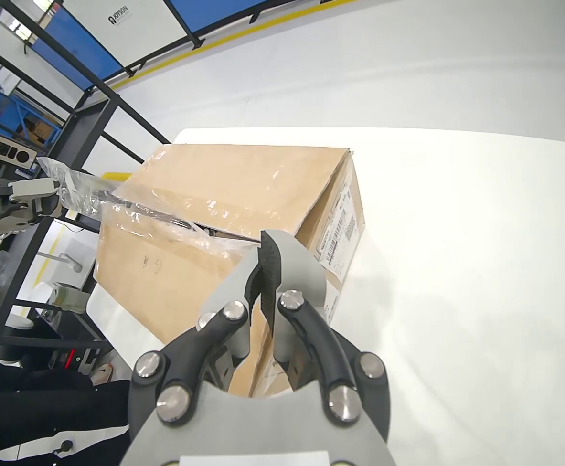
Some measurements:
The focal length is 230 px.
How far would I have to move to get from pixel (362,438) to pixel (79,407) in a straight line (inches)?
40.4in.
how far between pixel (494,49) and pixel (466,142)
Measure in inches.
49.3in.
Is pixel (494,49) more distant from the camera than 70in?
No.
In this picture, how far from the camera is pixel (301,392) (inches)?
2.4in.
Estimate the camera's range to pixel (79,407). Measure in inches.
25.4in.
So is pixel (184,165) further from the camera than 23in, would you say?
No.
